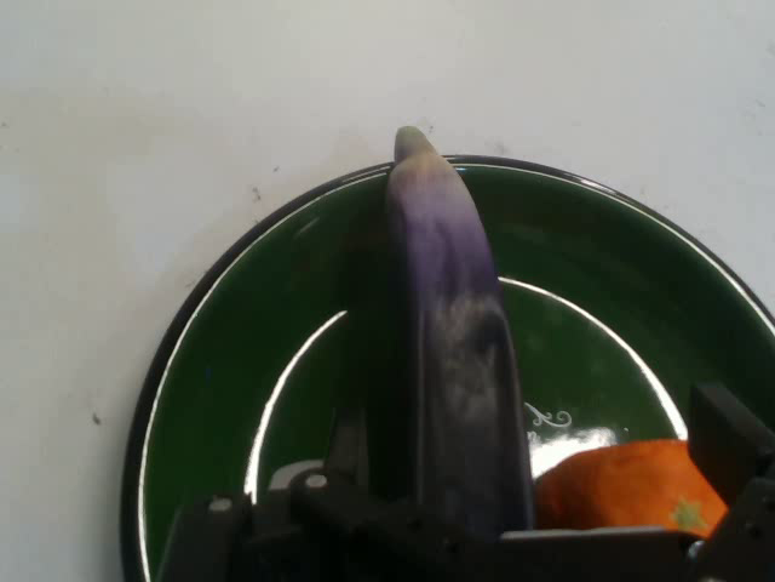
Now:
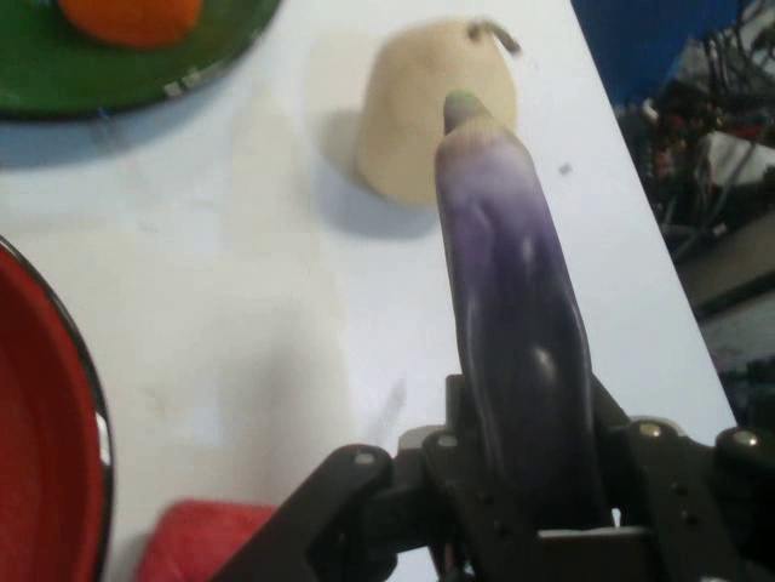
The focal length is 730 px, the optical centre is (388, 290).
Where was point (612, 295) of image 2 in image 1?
out of view
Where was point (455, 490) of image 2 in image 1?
on the gripper
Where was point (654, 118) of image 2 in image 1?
out of view
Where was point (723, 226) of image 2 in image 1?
out of view
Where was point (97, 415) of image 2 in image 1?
out of view
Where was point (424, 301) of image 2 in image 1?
out of view
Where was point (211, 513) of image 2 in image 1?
out of view
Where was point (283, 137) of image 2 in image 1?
out of view
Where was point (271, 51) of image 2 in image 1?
out of view
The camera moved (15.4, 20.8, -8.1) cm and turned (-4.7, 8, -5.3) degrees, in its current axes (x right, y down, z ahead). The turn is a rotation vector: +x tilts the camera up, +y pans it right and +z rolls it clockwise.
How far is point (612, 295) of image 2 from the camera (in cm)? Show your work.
Same point in image 1: out of view, so can't triangulate
Depth ~ 38.1 cm
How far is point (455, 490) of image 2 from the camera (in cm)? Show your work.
Same point in image 1: it moves with the camera, so can't triangulate
Depth ~ 11.5 cm
